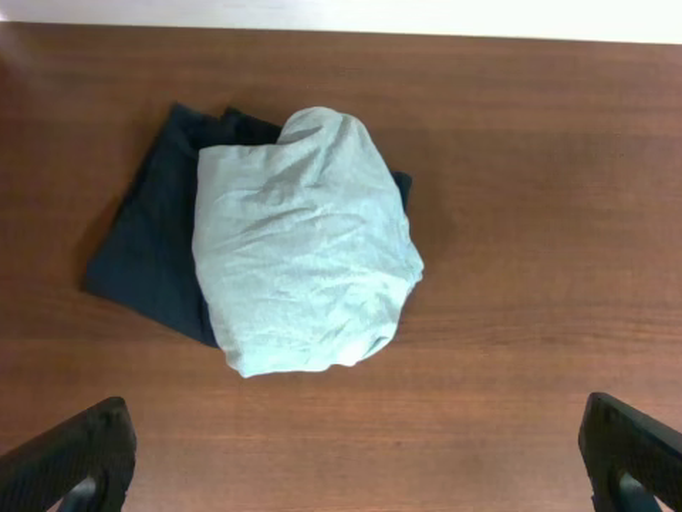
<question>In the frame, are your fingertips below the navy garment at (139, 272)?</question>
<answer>yes</answer>
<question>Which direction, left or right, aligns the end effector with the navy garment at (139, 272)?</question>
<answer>left</answer>
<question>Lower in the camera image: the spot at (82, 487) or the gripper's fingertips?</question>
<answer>the spot at (82, 487)</answer>
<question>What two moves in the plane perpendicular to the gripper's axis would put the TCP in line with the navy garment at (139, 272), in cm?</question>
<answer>left: 23.1 centimetres and down: 15.4 centimetres</answer>
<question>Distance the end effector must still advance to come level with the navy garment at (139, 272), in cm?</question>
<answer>~35.3 centimetres</answer>
